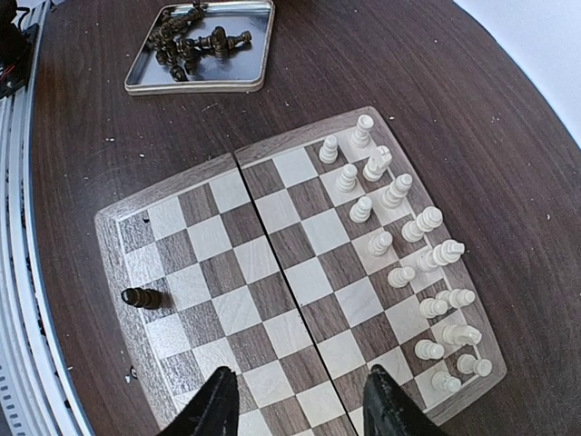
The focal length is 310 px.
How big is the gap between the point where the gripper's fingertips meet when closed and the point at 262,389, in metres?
0.14

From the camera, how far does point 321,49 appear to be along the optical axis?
0.34 m

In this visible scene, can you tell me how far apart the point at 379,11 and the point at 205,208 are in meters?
0.38

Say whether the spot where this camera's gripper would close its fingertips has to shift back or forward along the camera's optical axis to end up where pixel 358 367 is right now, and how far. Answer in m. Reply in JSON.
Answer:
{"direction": "forward", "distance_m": 0.117}

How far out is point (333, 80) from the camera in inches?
12.75

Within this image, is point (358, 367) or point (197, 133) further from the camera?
point (197, 133)

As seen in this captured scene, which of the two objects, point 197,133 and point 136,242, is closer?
point 136,242

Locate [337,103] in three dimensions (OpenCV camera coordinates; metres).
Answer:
(0.045, -0.120, 0.314)

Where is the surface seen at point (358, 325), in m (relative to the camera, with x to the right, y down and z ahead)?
(0.047, 0.083, 0.219)

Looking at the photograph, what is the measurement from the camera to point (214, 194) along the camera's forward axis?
0.818 feet

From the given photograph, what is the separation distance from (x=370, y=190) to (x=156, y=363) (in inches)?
8.87

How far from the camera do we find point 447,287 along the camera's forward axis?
230 mm

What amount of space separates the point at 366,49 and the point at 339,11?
8.9 cm

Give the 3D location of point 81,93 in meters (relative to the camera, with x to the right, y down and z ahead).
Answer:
(-0.285, -0.163, 0.319)

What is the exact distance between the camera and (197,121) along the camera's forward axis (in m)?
0.30

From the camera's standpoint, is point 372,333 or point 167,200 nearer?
point 372,333

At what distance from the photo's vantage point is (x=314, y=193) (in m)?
0.25

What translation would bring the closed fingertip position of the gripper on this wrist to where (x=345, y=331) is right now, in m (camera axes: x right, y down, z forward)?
(0.036, 0.032, 0.126)

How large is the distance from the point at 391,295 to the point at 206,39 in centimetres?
34.7

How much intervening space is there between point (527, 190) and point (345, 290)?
0.26 metres

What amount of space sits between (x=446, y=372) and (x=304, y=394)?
0.11 m

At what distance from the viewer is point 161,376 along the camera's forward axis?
202 mm

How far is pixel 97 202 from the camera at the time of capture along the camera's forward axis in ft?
0.89

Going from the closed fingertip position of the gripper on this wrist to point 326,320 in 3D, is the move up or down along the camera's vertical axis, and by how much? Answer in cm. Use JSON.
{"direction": "down", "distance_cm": 2.3}

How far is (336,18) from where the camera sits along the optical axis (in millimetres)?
364
